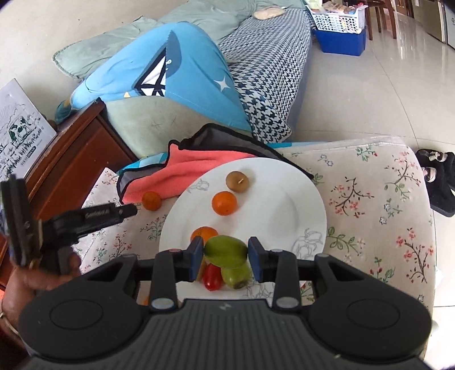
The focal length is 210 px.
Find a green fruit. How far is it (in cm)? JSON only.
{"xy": [223, 251], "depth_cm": 13.8}
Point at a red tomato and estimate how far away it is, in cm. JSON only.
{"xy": [212, 278], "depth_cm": 20.1}
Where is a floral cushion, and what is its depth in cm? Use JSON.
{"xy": [370, 184], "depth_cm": 21.3}
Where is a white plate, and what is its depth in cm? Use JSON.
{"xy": [281, 210], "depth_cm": 23.3}
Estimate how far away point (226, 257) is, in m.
0.137
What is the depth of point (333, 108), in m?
0.826
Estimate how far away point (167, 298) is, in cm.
5.9
